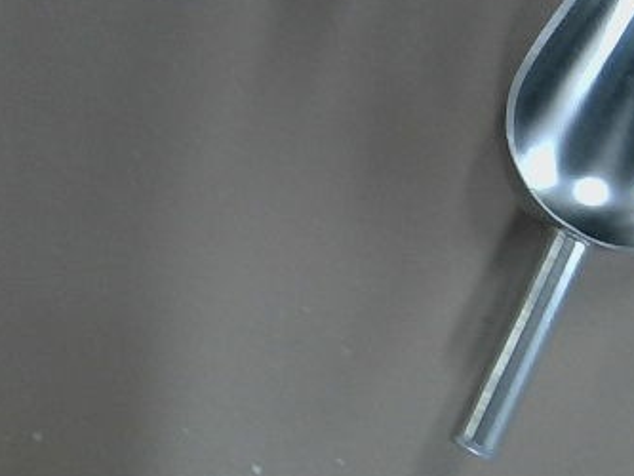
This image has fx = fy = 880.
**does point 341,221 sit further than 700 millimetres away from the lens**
No

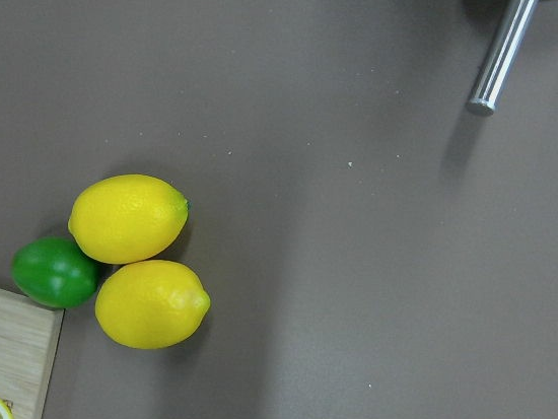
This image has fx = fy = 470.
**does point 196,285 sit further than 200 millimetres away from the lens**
Yes

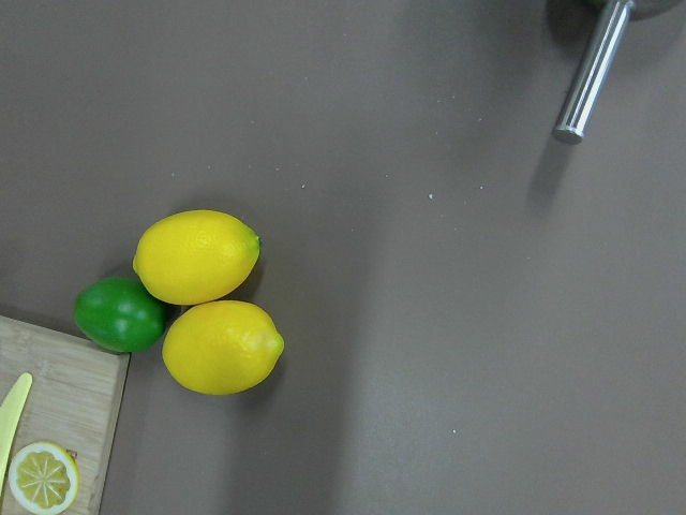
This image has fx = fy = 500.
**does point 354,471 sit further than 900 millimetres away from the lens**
No

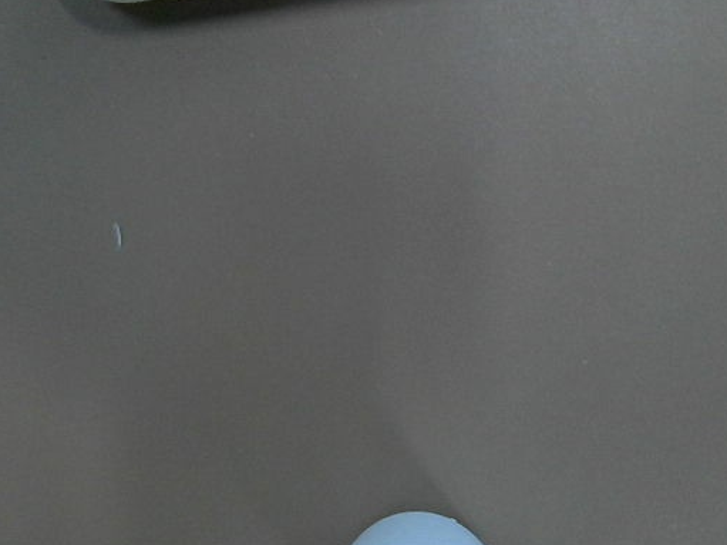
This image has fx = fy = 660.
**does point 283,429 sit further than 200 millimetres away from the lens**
Yes

